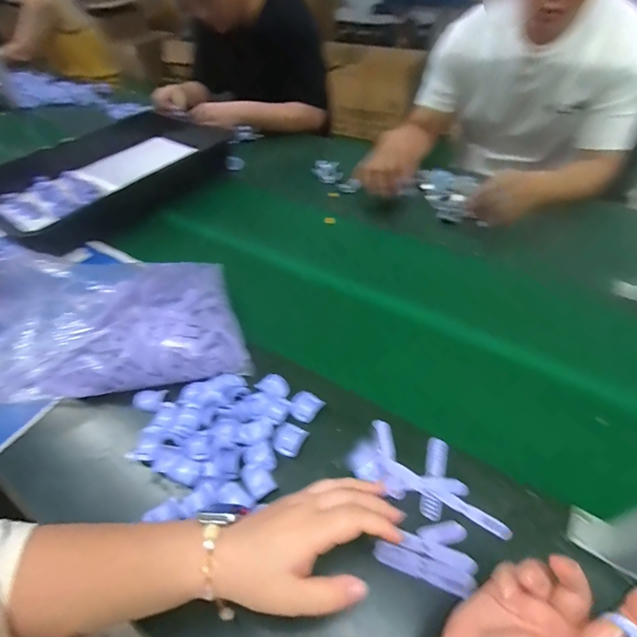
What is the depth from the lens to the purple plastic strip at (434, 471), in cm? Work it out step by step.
Opposite edges: (438, 439), (429, 520)
Real size parallel to the image plane ≈ 9.7 cm
Apparent size = √((438 − 429)² + (520 − 439)²) = 81 px
Focal length ≈ 370 px
Distance from the camera = focal length × real size ÷ apparent size = 370 × 9.7 ÷ 81 = 44.3 cm
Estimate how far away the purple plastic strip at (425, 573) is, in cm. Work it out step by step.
Opposite edges: (373, 549), (474, 590)
Real size parallel to the image plane ≈ 11.0 cm
Apparent size = √((474 − 373)² + (590 − 549)²) = 109 px
Distance from the camera = focal length × real size ÷ apparent size = 370 × 11.0 ÷ 109 = 37.3 cm
